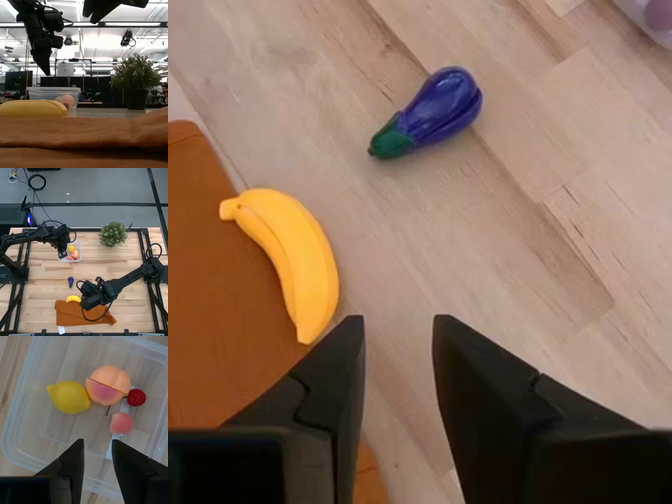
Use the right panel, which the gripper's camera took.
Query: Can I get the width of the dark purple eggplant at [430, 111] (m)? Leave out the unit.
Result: 0.03
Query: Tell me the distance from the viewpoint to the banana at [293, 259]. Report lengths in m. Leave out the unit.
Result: 0.25
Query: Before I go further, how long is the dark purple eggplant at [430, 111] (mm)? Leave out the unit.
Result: 66
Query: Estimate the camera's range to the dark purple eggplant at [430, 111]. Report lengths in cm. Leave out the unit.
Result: 26
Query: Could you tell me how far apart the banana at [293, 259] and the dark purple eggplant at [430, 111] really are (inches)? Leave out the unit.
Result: 5
